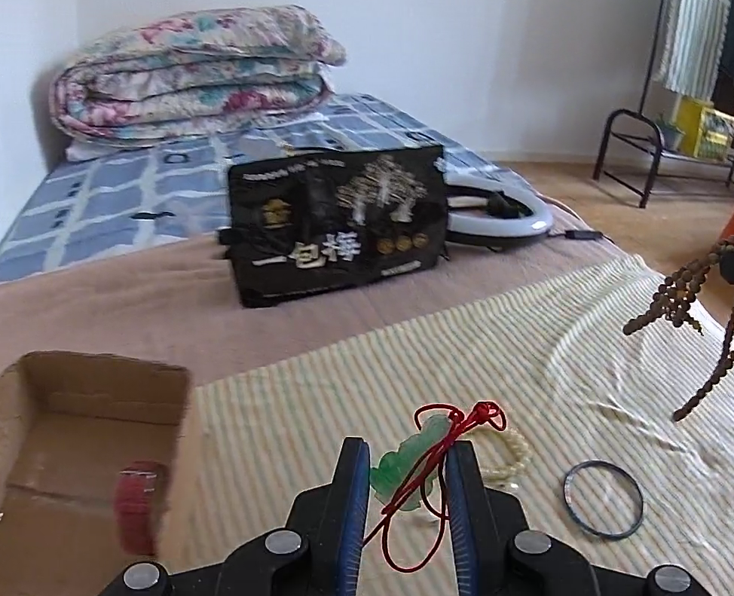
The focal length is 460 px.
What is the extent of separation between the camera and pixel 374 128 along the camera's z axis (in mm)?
1176

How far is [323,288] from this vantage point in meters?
0.494

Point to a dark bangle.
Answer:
(603, 502)

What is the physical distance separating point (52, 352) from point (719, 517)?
1.790ft

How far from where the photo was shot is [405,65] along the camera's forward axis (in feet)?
5.364

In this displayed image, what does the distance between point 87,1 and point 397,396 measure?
1588mm

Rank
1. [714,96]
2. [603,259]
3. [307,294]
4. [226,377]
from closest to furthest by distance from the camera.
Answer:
[226,377]
[307,294]
[603,259]
[714,96]

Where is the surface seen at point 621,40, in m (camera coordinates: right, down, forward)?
(1.232, -1.333, 1.817)

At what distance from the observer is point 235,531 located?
0.267 metres

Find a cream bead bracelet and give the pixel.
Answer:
[512, 453]

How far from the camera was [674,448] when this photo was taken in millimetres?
325

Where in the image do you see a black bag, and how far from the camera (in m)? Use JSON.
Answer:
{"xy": [339, 230], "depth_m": 0.476}

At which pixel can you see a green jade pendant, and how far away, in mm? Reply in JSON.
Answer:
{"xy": [392, 473], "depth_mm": 117}

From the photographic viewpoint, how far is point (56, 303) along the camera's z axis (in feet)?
1.509

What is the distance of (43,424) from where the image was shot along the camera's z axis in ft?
1.003

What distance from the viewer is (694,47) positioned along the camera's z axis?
1.497 metres

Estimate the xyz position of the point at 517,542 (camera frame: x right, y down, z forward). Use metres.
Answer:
(0.026, 0.043, 0.072)

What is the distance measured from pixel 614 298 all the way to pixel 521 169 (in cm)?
162.2

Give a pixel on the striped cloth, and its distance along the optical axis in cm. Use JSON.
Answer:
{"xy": [667, 464], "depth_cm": 31.2}

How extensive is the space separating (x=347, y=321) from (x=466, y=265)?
18.7 cm

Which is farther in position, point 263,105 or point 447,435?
point 263,105

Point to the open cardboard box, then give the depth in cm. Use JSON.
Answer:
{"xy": [26, 404], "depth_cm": 29.9}

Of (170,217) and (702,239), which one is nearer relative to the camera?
(170,217)
